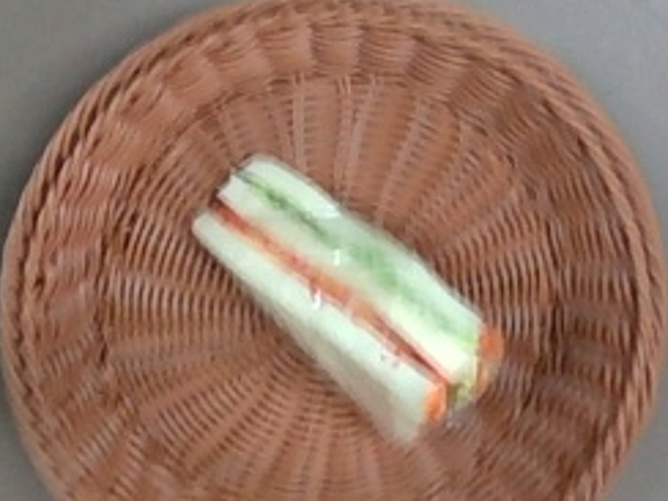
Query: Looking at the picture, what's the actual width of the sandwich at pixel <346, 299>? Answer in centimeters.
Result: Approximately 6.0 centimeters
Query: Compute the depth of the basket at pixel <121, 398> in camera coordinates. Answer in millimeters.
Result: Approximately 521 millimeters
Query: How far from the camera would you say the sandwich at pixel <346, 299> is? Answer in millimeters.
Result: Approximately 428 millimeters
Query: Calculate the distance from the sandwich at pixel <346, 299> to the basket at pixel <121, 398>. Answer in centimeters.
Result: Approximately 14.7 centimeters
